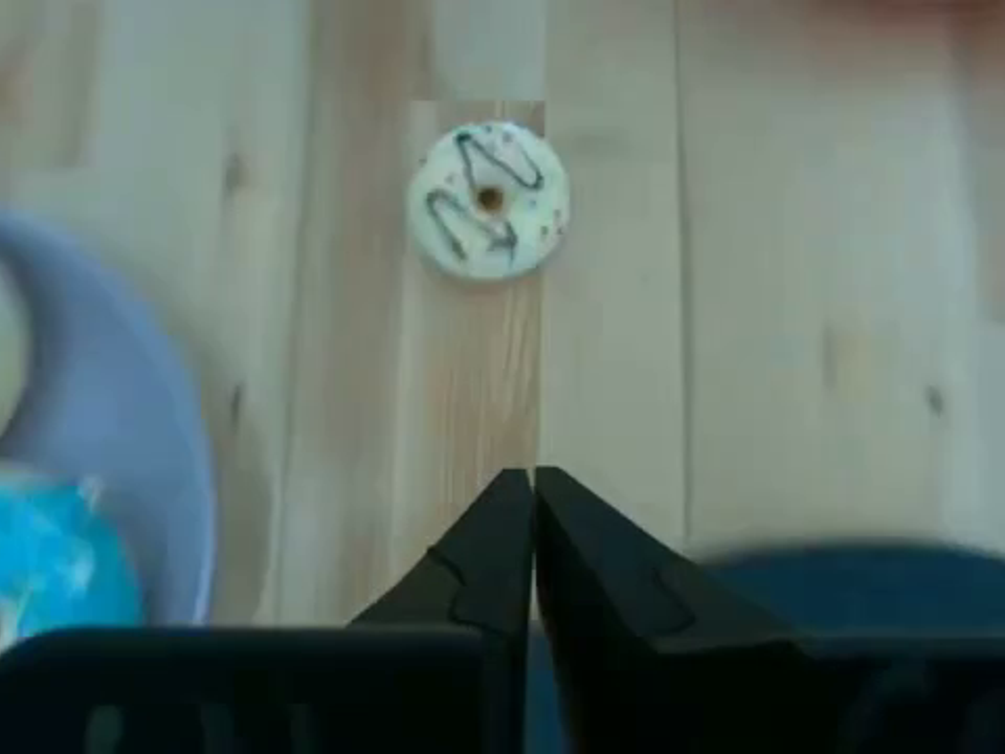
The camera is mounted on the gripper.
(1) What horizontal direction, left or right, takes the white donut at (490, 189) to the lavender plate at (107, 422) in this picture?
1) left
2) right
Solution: 1) left
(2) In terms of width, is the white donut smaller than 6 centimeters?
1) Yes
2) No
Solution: 1) Yes
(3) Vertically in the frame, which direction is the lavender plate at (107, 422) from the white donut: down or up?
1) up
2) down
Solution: 2) down
